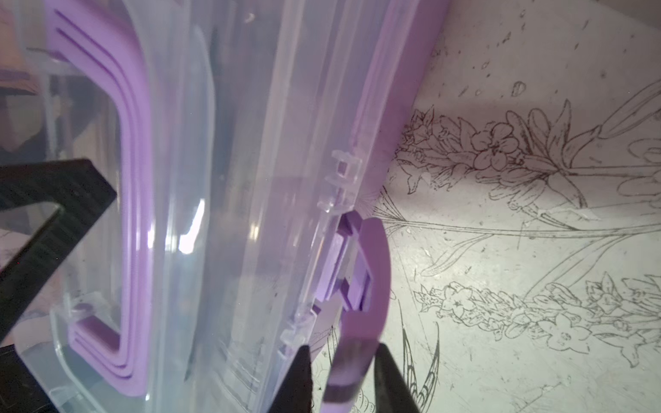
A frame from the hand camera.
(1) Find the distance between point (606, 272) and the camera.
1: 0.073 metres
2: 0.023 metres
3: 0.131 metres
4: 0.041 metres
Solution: 3
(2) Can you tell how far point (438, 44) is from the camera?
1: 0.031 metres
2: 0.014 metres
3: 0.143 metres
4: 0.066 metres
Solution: 3
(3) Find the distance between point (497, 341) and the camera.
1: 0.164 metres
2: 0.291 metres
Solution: 1
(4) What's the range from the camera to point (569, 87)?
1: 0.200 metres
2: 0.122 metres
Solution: 2
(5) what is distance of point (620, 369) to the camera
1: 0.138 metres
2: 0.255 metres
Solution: 1
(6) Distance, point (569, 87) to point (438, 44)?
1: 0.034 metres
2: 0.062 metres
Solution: 2
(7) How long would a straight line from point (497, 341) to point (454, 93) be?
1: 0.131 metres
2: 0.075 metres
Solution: 1
